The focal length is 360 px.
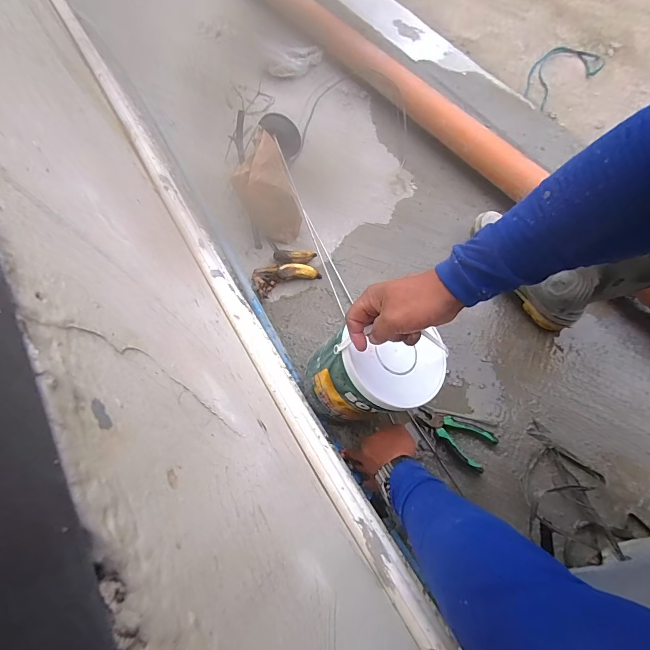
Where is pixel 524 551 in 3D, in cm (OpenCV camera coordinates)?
(17.9, 20.3, 32.4)

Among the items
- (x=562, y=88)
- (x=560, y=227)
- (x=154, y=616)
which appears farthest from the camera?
(x=562, y=88)

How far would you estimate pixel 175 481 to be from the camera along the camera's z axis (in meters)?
0.100

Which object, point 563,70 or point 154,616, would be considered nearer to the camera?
point 154,616

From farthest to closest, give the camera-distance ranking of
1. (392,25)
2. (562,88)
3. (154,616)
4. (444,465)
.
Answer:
(562,88)
(392,25)
(444,465)
(154,616)

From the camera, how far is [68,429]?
0.230ft

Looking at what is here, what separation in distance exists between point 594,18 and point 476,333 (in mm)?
1674

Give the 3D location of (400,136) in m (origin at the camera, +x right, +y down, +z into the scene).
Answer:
(0.210, -0.529, 1.012)

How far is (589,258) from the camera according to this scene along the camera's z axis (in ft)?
1.101

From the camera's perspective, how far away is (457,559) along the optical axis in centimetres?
32.4

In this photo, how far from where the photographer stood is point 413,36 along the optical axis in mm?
1178

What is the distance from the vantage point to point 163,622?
0.215 feet

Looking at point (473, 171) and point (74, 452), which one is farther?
point (473, 171)

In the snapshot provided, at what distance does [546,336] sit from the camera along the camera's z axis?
30.90 inches

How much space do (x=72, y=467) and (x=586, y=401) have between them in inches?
34.35

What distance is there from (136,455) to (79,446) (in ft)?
0.064

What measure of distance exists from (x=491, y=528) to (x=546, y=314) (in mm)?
516

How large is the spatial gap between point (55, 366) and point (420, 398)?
1.664ft

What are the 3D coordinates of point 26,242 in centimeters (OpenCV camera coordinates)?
(-8.2, -2.3, 9.9)

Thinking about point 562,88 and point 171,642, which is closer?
point 171,642

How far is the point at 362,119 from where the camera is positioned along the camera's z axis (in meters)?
1.053

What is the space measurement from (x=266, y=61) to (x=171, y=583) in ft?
4.332

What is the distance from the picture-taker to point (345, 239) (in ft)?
2.966
